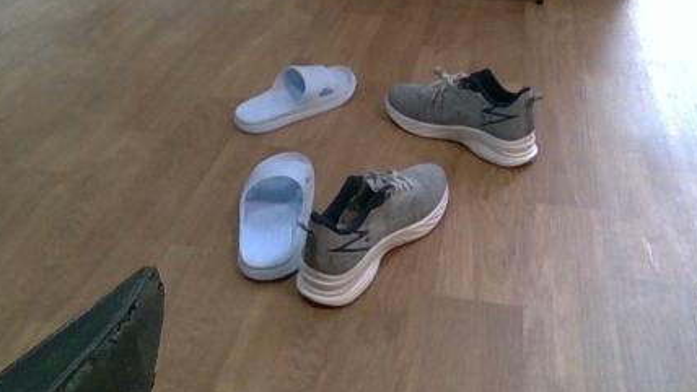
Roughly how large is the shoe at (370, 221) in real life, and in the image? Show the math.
Physical size ≈ 23.5 cm
Endpoints: (298, 287), (433, 164)
Size in pixels = √((433 − 298)² + (287 − 164)²) = 183 px
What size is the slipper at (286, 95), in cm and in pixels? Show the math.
Physical size ≈ 21.4 cm
Endpoints: (235, 113), (352, 74)
Size in pixels = √((352 − 235)² + (113 − 74)²) = 123 px
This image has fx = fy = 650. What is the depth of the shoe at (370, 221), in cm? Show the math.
Depth = focal length × physical size ÷ size in pixels = 650 × 23.5 ÷ 183 = 83.5 cm
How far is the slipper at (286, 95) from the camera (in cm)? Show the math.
Depth = focal length × physical size ÷ size in pixels = 650 × 21.4 ÷ 123 = 113.1 cm
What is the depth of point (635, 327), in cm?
72.0
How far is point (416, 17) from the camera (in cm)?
146.8
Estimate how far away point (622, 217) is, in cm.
87.7
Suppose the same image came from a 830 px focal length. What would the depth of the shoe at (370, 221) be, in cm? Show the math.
Depth = focal length × physical size ÷ size in pixels = 830 × 23.5 ÷ 183 = 106.6 cm
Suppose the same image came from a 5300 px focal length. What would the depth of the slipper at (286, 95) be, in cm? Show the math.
Depth = focal length × physical size ÷ size in pixels = 5300 × 21.4 ÷ 123 = 922.1 cm
